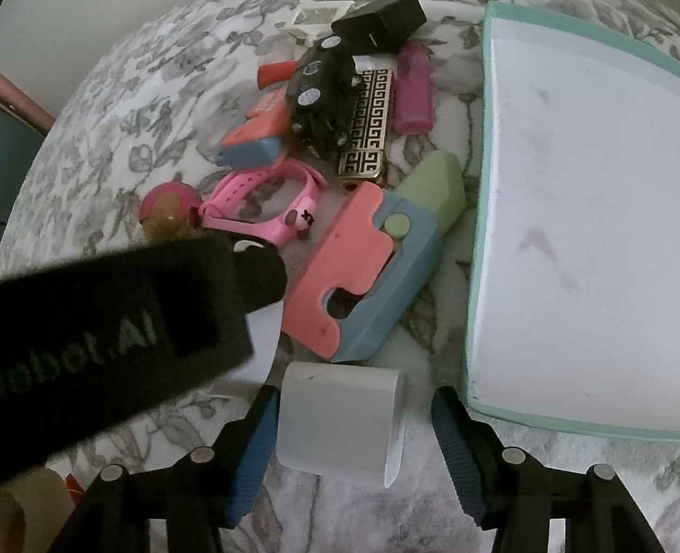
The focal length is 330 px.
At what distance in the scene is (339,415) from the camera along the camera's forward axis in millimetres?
102

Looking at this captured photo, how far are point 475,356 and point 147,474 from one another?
11.8cm

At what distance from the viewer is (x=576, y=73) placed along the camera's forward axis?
134mm

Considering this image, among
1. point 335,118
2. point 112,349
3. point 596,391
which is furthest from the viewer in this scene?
point 335,118

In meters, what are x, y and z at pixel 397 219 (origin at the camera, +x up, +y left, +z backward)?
(0.022, -0.022, -0.125)

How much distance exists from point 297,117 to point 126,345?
0.383ft

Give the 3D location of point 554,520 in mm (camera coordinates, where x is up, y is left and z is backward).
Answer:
(-99, -89, -84)

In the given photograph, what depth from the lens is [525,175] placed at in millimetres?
128

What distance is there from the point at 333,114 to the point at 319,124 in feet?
0.043

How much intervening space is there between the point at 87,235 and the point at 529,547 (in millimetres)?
345

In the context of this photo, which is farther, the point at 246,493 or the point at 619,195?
the point at 619,195

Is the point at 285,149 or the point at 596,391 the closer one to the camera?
the point at 596,391

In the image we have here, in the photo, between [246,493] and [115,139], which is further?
[115,139]

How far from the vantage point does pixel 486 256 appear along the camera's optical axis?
0.124 metres

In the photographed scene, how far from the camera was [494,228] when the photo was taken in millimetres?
126

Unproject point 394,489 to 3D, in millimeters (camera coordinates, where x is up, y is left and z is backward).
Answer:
(-85, -21, -109)

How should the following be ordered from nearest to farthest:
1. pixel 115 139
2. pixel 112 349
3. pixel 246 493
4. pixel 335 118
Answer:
pixel 112 349 < pixel 246 493 < pixel 335 118 < pixel 115 139

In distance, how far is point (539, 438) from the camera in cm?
9.9

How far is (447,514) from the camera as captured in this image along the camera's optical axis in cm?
10.0

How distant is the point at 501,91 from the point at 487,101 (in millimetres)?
48

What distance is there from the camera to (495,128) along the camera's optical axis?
0.139m

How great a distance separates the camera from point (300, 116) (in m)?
0.122

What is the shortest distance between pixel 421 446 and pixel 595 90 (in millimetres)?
221
